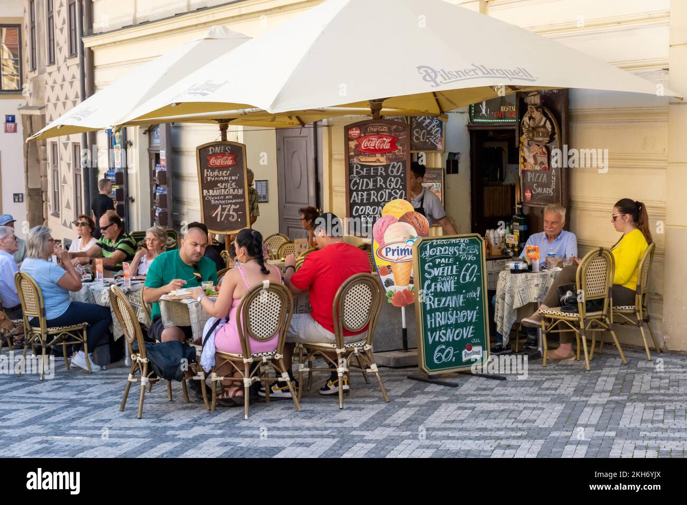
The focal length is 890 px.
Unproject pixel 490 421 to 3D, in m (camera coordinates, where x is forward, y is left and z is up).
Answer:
(5.84, -0.97, -1.12)

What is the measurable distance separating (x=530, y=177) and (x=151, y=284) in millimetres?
4105

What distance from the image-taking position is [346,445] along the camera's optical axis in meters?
5.41

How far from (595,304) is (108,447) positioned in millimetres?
4102

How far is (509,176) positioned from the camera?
1133 cm

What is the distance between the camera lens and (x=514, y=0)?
8969mm

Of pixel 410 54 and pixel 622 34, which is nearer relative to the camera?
pixel 410 54

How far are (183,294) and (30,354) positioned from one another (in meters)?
2.88

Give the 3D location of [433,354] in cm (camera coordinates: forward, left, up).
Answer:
(692, -70, -79)

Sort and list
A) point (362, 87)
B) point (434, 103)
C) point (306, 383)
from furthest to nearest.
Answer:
1. point (434, 103)
2. point (306, 383)
3. point (362, 87)

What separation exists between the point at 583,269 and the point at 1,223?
6496mm

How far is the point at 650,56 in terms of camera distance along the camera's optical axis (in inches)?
309

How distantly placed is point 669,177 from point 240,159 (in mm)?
4455

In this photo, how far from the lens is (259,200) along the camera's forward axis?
510 inches

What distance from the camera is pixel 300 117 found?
1029 centimetres

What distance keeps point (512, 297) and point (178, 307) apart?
2.89 meters

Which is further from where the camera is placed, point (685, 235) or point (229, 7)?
point (229, 7)

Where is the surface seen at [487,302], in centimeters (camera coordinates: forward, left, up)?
(723, -117, -41)

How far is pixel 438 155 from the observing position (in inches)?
413

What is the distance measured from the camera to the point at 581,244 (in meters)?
8.62

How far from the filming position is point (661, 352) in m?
7.84

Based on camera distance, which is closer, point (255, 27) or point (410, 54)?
point (410, 54)

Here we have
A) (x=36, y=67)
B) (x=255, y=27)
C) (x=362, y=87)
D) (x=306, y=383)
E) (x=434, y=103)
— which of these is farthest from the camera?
(x=36, y=67)
